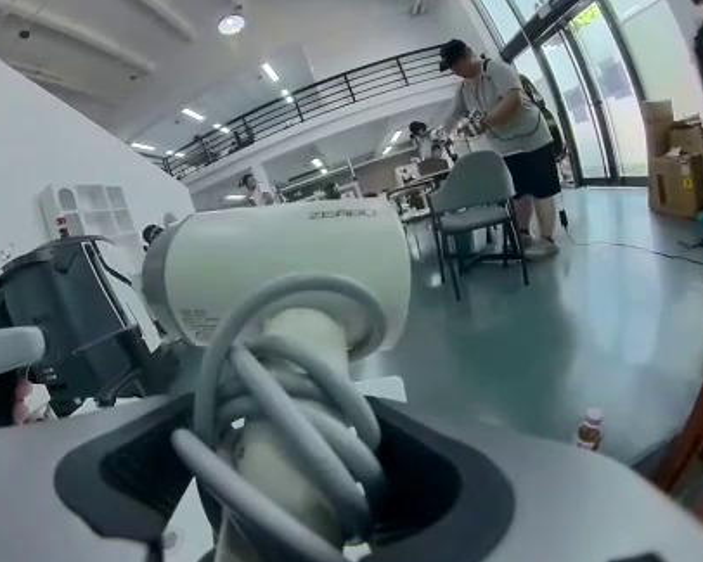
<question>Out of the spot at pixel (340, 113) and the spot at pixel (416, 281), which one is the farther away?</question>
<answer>spot at pixel (340, 113)</answer>
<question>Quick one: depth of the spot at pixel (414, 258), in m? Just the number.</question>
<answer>2.68</answer>
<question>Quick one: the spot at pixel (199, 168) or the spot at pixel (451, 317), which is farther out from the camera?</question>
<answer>spot at pixel (199, 168)</answer>
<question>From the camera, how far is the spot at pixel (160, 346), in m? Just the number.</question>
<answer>1.39</answer>
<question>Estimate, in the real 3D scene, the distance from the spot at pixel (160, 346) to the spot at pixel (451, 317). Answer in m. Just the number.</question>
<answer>1.79</answer>
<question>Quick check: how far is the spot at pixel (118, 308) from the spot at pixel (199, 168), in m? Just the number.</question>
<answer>5.62</answer>
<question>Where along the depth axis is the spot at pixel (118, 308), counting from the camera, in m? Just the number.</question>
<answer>1.06</answer>
